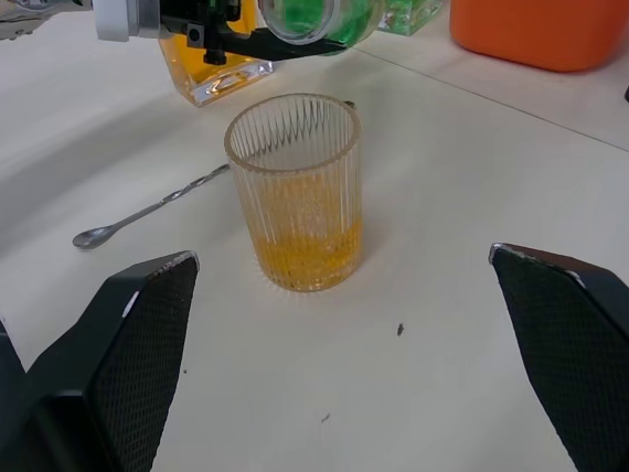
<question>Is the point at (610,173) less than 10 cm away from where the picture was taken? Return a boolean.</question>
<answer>False</answer>
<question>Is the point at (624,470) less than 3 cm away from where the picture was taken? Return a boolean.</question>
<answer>False</answer>
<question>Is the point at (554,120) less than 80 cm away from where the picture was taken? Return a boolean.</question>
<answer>True</answer>
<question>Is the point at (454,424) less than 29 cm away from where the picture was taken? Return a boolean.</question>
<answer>True</answer>
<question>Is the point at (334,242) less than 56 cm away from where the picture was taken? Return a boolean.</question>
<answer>True</answer>
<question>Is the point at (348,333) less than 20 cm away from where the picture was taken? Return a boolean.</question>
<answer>False</answer>
